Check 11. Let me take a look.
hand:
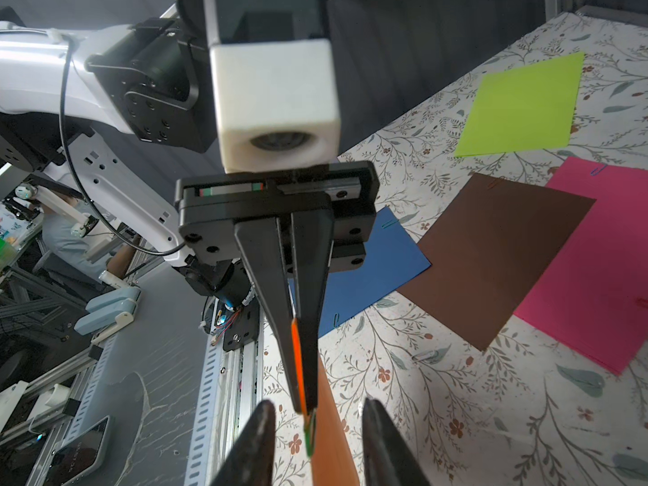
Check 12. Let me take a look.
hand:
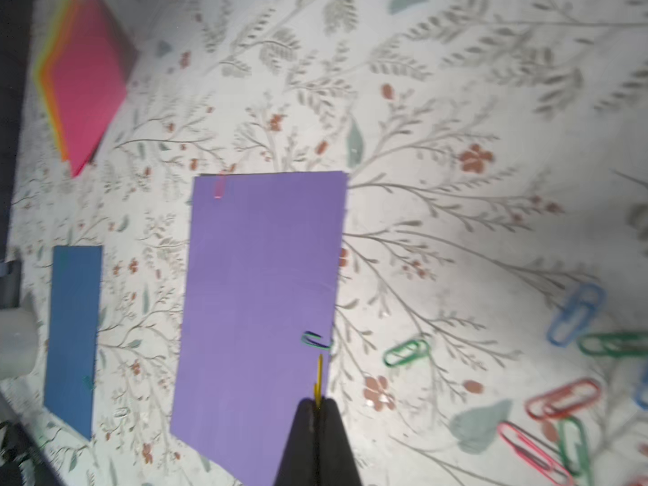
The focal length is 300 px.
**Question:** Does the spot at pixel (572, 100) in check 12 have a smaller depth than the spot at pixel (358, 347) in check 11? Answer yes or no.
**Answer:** Yes

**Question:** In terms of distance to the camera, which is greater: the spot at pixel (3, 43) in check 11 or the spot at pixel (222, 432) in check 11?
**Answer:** The spot at pixel (222, 432) in check 11

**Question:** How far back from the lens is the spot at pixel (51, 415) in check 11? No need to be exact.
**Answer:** 66cm

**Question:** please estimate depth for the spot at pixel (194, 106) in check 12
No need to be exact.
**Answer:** 28cm

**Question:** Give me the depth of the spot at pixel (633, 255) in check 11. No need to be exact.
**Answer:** 30cm

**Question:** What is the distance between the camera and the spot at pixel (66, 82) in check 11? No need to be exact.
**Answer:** 26cm

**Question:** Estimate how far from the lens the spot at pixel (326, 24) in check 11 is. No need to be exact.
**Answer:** 8cm

